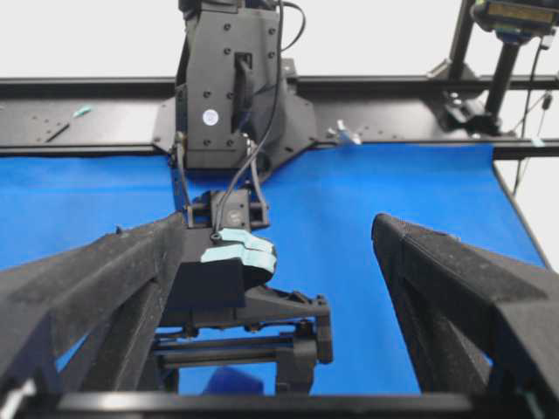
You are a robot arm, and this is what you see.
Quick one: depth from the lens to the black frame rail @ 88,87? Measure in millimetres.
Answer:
803 millimetres
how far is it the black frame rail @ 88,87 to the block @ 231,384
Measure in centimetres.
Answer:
51.9 centimetres
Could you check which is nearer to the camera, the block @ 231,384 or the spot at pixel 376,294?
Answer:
the block @ 231,384
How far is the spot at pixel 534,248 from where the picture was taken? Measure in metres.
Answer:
0.584 metres
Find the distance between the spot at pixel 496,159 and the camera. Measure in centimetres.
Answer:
69.9 centimetres
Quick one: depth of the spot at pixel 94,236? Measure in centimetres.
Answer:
58.9 centimetres
